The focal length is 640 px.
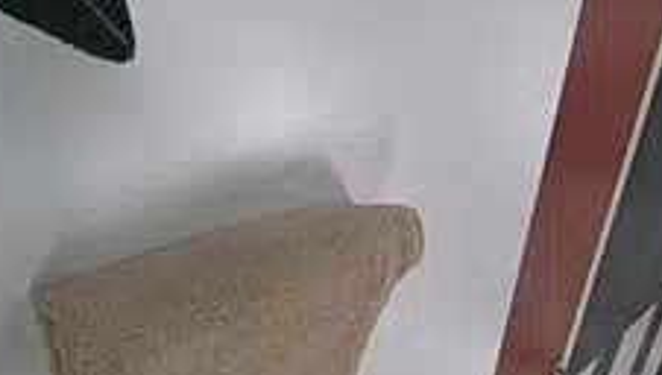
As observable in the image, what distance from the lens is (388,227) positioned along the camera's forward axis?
0.356m

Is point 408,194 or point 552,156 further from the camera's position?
point 552,156

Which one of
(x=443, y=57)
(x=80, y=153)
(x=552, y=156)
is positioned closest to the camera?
(x=80, y=153)

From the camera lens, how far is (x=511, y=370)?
9.906 ft

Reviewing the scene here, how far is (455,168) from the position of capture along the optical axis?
0.432 m

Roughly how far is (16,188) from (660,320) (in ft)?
18.477

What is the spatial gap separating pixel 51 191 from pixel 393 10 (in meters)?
0.189

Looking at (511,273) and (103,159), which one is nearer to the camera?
(103,159)

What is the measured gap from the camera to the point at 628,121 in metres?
2.803

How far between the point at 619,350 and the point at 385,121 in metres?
4.746

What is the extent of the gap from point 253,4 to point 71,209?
11.8cm

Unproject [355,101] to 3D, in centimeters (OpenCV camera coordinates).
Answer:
(1.4, -4.7, 35.1)

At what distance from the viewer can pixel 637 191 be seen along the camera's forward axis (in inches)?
129.82

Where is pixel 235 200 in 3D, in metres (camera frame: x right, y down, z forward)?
(-0.048, 0.007, 0.332)

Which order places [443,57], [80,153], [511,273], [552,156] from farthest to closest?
[552,156], [511,273], [443,57], [80,153]

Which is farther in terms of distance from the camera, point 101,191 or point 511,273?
point 511,273

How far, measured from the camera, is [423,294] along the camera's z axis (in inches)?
18.30

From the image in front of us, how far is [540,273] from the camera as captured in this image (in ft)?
9.170

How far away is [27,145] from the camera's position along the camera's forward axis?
25.7 cm

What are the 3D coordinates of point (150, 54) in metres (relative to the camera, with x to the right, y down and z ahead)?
(-0.073, -0.054, 0.272)

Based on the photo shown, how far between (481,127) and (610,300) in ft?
12.377

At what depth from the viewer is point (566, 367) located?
365.4cm

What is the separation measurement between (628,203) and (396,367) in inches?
125.35
